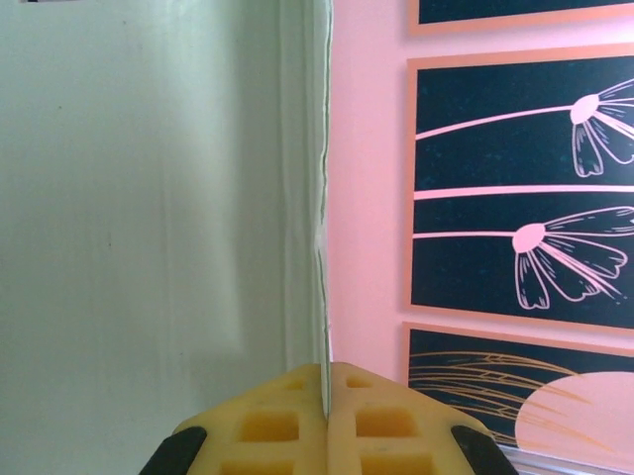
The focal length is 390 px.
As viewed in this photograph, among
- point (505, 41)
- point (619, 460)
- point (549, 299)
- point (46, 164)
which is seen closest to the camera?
point (46, 164)

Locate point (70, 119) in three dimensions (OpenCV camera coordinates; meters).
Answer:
(-0.072, -0.036, 0.113)

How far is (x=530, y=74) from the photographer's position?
1.277 feet

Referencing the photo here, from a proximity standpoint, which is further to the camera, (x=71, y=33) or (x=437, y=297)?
(x=437, y=297)

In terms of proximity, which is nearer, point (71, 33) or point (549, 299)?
point (71, 33)

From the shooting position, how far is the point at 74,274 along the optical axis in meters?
0.12

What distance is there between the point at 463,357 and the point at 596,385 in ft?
0.57

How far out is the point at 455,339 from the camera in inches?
21.95

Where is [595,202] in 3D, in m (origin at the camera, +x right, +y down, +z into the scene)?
(0.305, -0.043, 0.423)

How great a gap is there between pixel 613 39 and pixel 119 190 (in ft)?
1.46

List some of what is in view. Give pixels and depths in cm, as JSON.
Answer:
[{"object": "green sheet", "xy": [148, 198], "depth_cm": 12.8}]

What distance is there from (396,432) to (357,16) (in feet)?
1.43

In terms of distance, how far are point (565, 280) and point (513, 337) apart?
0.11 meters

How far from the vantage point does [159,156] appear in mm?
129

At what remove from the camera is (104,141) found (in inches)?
4.70

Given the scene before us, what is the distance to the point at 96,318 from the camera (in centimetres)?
12.1

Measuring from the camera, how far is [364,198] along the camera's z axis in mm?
501

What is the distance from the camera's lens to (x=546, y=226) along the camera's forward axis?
1.477 ft
